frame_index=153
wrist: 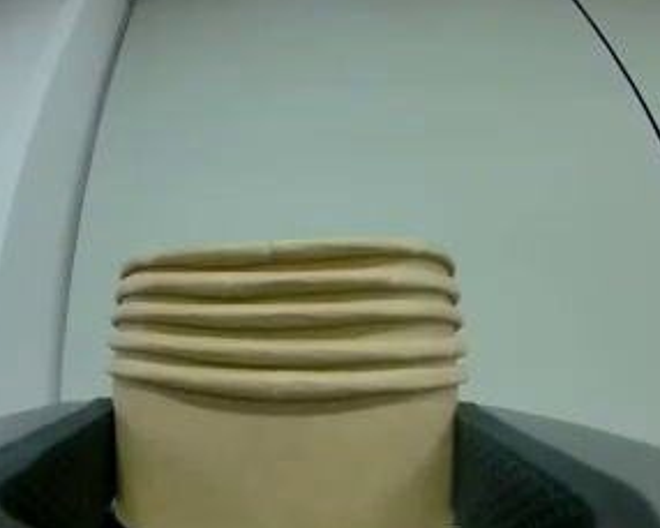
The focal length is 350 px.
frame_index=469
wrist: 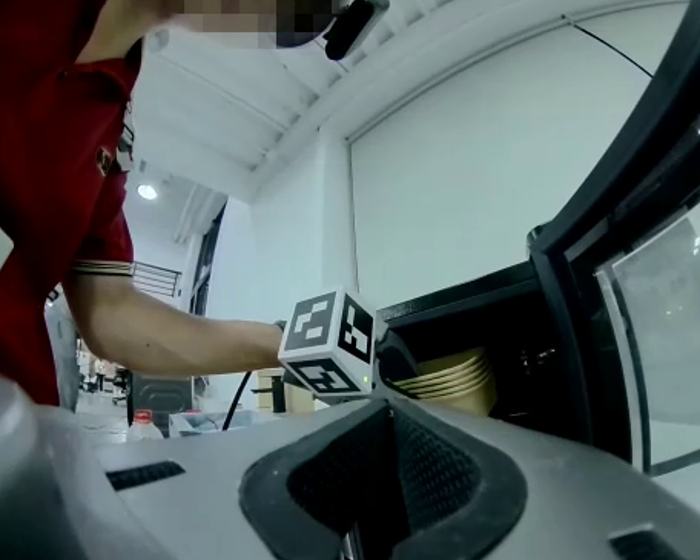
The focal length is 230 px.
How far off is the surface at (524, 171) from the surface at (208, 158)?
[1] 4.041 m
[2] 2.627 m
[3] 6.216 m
2
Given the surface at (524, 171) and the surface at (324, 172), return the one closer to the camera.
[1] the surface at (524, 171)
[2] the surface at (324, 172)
1
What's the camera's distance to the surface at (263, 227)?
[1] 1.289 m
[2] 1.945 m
2
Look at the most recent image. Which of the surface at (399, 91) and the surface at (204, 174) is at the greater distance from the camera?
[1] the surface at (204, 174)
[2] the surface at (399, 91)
1
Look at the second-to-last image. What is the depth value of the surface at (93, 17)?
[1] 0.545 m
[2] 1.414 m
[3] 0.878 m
3
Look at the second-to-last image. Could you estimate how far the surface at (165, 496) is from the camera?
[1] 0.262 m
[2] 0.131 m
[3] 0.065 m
3
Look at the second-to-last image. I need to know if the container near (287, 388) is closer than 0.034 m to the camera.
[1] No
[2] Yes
1
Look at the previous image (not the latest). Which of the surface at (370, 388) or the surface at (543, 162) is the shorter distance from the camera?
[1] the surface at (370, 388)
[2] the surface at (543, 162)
1
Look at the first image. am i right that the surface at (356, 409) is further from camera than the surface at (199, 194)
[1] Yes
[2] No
2
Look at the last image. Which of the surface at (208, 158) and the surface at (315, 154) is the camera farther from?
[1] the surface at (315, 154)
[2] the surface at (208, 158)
2
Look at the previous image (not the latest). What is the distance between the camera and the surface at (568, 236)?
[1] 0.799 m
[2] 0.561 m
1
